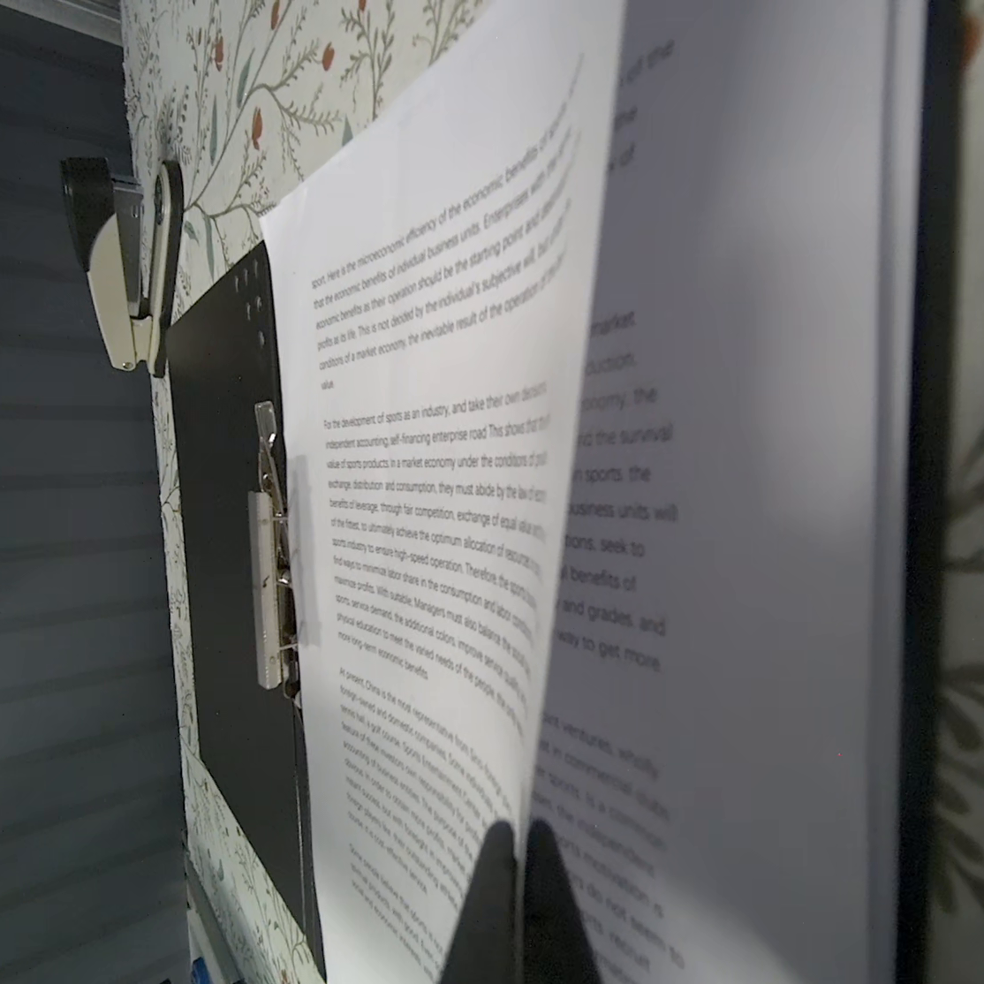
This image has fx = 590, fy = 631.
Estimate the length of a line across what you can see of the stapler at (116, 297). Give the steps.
Physical span ≈ 13.4 cm
Edges: (113, 365), (122, 178)
Span in the image = √((122 - 113)² + (365 - 178)²) = 187 px
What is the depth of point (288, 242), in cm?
22.6
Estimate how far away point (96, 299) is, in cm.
40.8
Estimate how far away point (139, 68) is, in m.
0.45
